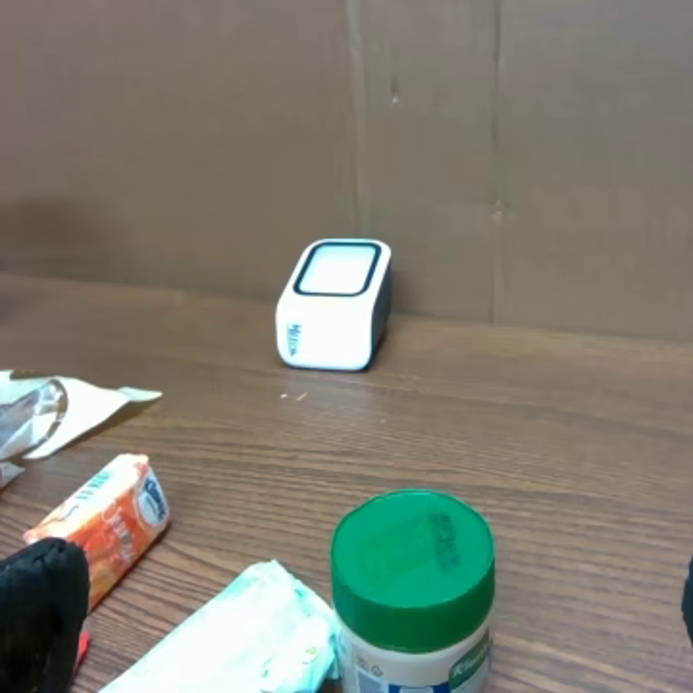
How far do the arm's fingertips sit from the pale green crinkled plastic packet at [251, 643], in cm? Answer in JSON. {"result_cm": 20.6}
